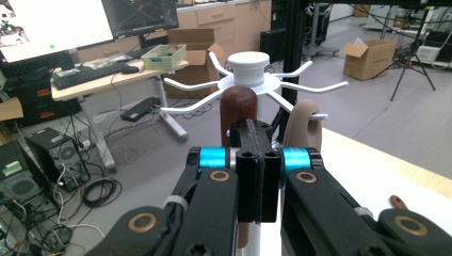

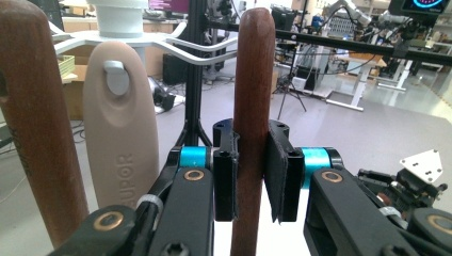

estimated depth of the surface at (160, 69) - 3.38 meters
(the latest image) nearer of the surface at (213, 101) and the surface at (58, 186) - The surface at (58, 186)
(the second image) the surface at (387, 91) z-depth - 4.40 meters
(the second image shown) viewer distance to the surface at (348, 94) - 3.84 meters
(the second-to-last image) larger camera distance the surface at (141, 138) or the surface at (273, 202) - The surface at (141, 138)
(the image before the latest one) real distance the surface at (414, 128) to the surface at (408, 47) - 1.89 meters
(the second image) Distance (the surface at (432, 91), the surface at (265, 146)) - 6.32 meters
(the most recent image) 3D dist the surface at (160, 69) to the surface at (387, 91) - 4.18 meters
